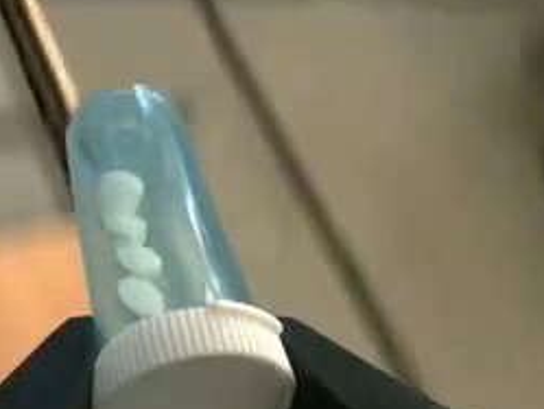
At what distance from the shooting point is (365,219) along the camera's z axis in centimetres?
203.8

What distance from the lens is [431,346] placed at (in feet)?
6.302

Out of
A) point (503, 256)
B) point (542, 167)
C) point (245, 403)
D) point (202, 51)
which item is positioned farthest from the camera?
point (542, 167)

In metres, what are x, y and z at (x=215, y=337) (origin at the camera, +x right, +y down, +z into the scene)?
(-0.007, 0.016, 0.084)

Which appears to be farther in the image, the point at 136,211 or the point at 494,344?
the point at 494,344

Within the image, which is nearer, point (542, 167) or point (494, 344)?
point (494, 344)

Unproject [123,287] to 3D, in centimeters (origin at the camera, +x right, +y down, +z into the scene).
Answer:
(-2.0, 1.1, 9.4)

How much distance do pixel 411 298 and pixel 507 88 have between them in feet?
3.805

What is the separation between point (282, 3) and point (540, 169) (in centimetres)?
105.3

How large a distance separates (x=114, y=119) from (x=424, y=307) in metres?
1.929

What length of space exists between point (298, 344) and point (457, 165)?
7.794 feet

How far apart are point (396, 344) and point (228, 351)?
1.833m

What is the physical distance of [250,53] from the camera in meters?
2.144

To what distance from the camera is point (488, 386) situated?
196.1cm

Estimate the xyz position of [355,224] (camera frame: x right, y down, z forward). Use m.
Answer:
(0.214, 0.055, 2.006)

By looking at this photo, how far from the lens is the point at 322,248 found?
1895mm

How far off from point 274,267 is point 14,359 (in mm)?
1357

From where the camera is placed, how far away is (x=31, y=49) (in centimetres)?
60.7

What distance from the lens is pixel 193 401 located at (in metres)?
0.086

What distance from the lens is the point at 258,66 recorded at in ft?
6.996

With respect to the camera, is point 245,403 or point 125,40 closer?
point 245,403

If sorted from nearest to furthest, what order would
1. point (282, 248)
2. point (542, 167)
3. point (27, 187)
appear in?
point (27, 187)
point (282, 248)
point (542, 167)

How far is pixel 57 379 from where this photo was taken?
7.9 cm
